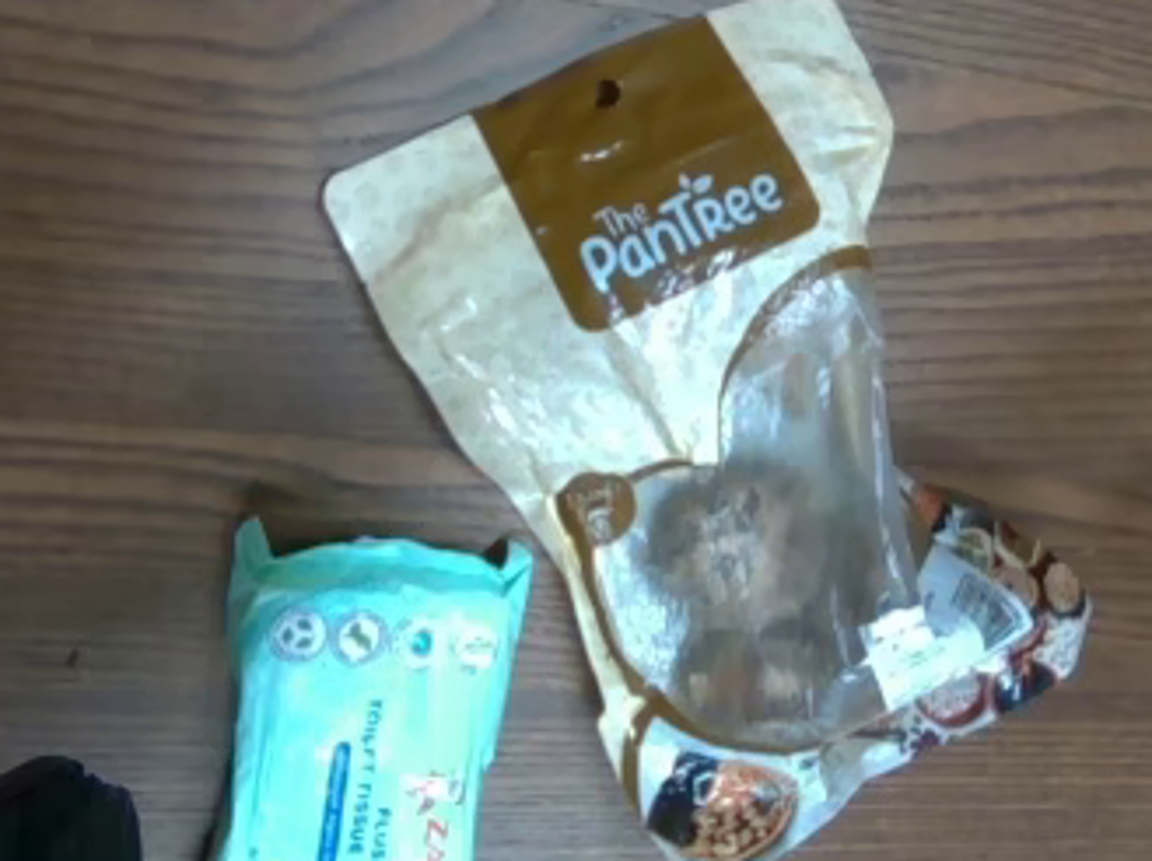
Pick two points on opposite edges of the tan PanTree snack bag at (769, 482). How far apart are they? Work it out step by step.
Real span: about 20.9 cm
Edges: (564, 71), (905, 753)
Span in pixels = sqrt((905 - 564)^2 + (753 - 71)^2) = 762 px
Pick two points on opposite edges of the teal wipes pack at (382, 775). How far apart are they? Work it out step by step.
Real span: about 6.3 cm
Edges: (237, 755), (477, 788)
Span in pixels = sqrt((477 - 237)^2 + (788 - 755)^2) = 242 px
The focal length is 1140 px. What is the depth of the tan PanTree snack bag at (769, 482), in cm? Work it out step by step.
Depth = focal length * real span / span in pixels = 1140 * 20.9 / 762 = 31.3 cm
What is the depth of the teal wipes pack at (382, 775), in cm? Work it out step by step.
Depth = focal length * real span / span in pixels = 1140 * 6.3 / 242 = 29.7 cm
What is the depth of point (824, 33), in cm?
31.4
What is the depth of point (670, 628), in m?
0.319
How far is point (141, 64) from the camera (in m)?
0.278
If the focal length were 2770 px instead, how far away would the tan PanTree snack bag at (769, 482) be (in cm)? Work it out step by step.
Depth = focal length * real span / span in pixels = 2770 * 20.9 / 762 = 76.0 cm
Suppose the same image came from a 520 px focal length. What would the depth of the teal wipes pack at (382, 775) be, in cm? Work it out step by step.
Depth = focal length * real span / span in pixels = 520 * 6.3 / 242 = 13.5 cm
